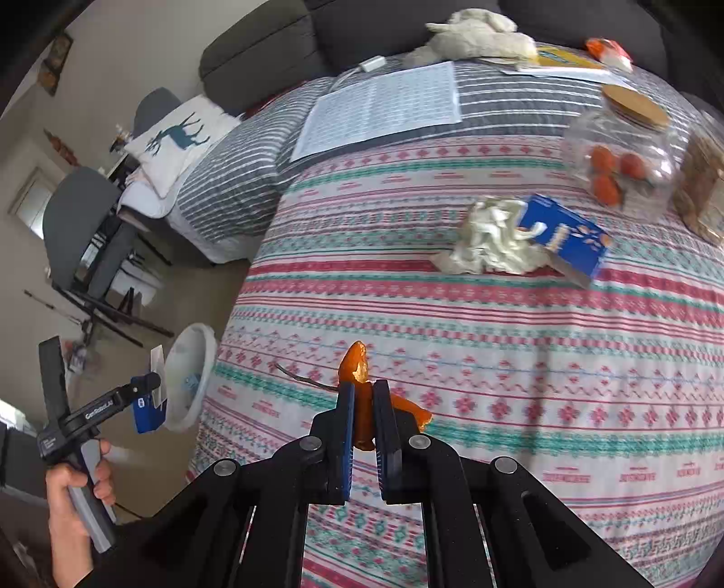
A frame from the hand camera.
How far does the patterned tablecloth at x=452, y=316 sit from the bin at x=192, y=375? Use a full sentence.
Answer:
The distance separating the bin at x=192, y=375 and the patterned tablecloth at x=452, y=316 is roughly 44.2 cm.
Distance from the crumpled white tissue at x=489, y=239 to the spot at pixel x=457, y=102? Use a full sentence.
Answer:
The crumpled white tissue at x=489, y=239 lies at a distance from the spot at pixel x=457, y=102 of about 26.9 cm.
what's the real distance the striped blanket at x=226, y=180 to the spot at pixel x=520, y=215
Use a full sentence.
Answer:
Taking depth into account, the striped blanket at x=226, y=180 and the spot at pixel x=520, y=215 are 62.0 cm apart.
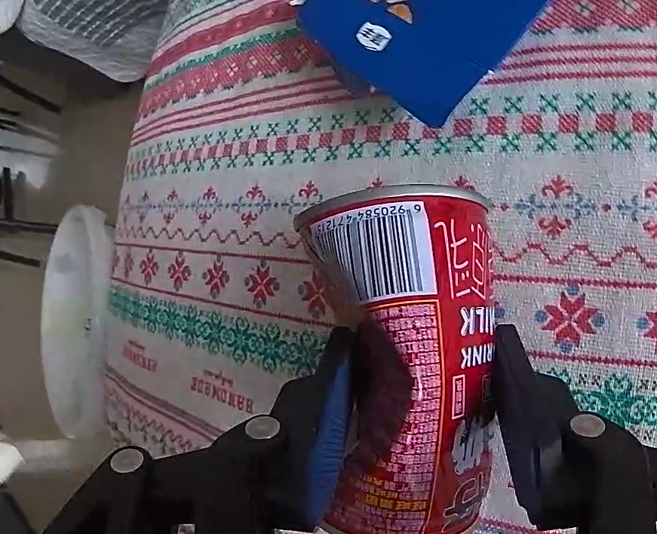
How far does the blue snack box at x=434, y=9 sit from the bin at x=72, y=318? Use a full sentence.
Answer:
The distance separating the bin at x=72, y=318 and the blue snack box at x=434, y=9 is roughly 42.4 cm.
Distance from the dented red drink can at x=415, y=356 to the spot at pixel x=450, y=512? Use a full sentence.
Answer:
The dented red drink can at x=415, y=356 lies at a distance from the spot at pixel x=450, y=512 of about 4.1 cm.
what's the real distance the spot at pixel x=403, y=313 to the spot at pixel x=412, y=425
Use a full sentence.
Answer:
Taking depth into account, the spot at pixel x=403, y=313 and the spot at pixel x=412, y=425 are 2.5 cm apart.
